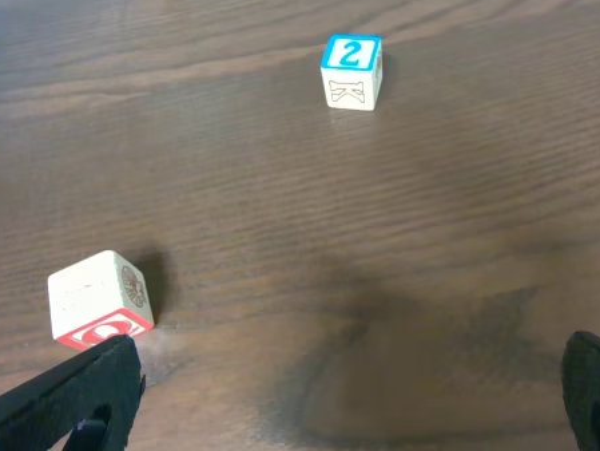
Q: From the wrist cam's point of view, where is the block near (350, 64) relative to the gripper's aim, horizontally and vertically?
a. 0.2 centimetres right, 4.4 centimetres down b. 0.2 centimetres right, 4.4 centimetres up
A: b
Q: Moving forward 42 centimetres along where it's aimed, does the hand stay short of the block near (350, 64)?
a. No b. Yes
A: a
